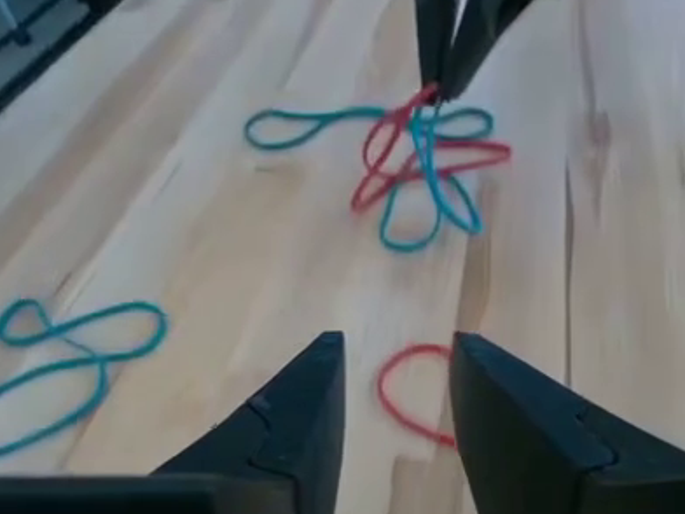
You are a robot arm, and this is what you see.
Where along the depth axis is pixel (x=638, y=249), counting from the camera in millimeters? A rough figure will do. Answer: 253 mm
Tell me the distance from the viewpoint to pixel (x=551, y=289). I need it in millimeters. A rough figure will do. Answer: 243 mm
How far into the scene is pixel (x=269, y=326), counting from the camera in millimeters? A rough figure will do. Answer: 246 mm
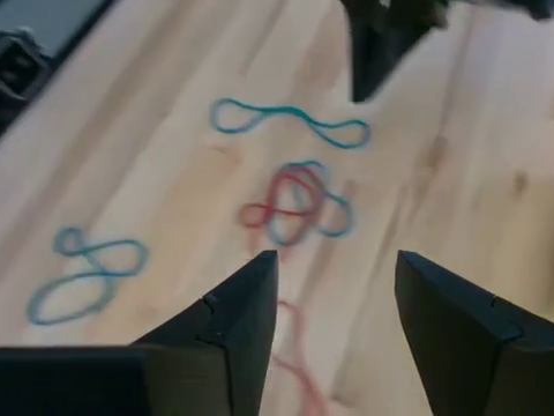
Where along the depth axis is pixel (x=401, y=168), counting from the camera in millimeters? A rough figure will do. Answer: 300 mm
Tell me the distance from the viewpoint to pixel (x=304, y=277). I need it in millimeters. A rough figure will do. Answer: 277 mm
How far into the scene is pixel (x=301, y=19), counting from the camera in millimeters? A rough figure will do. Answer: 384 mm
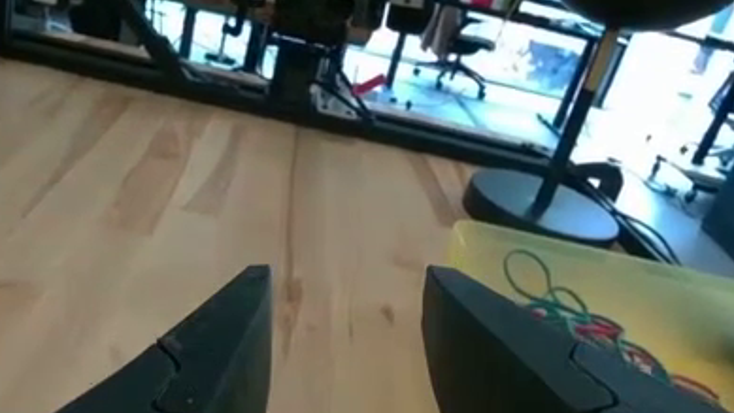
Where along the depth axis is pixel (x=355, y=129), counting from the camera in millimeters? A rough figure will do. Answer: 759 mm
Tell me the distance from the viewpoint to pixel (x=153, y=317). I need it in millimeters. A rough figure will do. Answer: 354 mm
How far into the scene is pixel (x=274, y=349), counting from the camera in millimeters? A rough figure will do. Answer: 362 mm
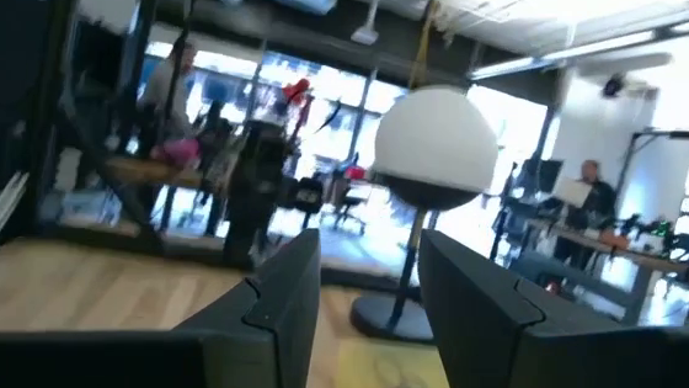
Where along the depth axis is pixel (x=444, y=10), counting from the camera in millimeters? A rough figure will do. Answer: 4516 mm
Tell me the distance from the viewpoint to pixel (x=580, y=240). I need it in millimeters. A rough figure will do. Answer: 3465 mm
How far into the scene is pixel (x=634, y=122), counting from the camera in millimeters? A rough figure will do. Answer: 4196 mm
